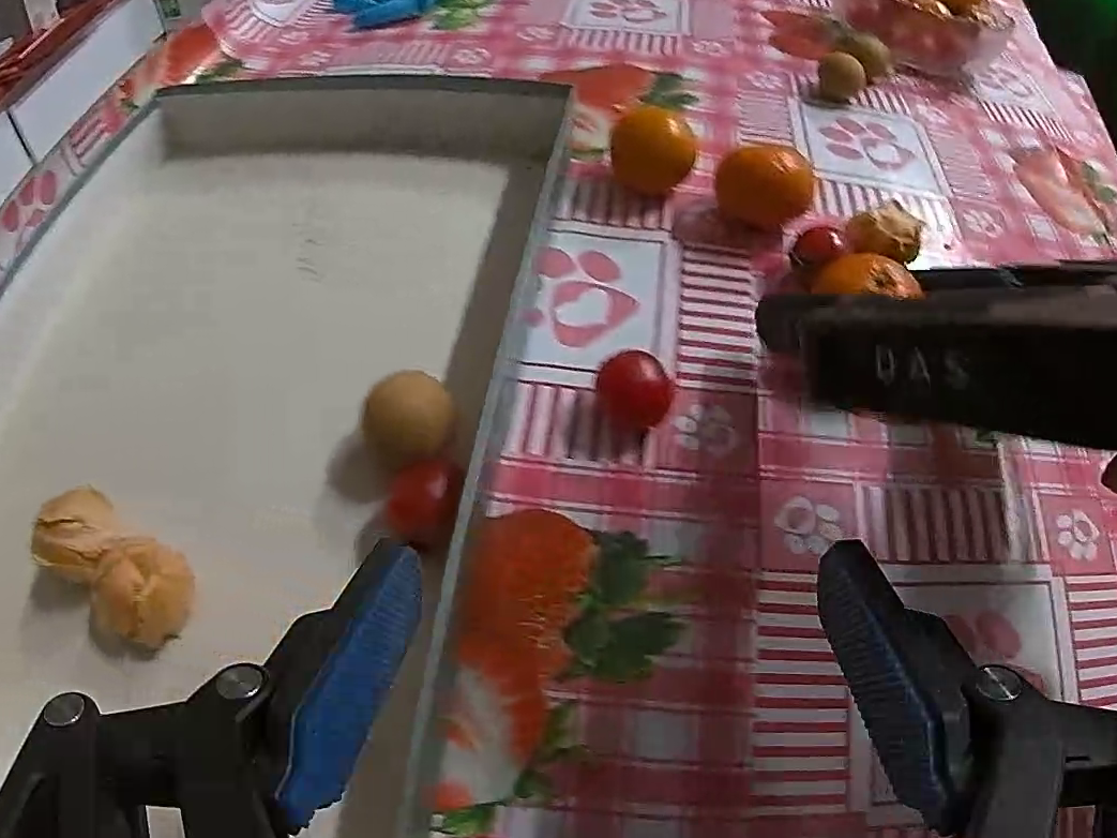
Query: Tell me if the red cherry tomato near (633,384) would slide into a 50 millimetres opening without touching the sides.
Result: yes
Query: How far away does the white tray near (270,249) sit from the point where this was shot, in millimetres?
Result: 223 millimetres
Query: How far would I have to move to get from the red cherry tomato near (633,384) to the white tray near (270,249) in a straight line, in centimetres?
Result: 15.1 centimetres
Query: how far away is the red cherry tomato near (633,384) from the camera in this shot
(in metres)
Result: 0.181 metres
